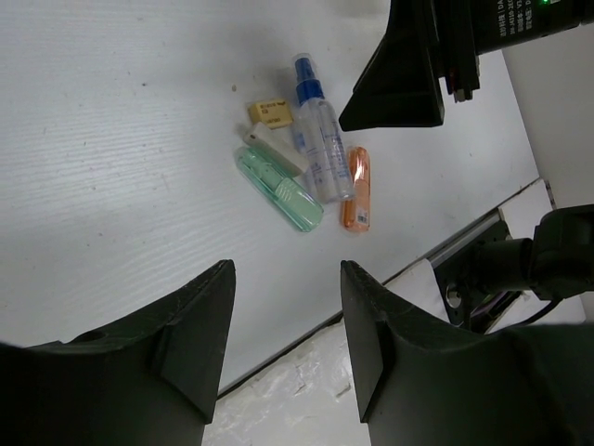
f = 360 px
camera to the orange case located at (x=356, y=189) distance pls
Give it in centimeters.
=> 34.6
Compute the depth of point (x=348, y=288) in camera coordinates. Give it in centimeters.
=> 12.4
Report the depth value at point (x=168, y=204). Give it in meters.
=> 0.247
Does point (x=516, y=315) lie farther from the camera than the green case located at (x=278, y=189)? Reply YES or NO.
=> YES
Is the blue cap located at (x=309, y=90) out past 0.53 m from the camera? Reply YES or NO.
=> NO
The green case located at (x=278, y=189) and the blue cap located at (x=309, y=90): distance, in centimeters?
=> 9.3
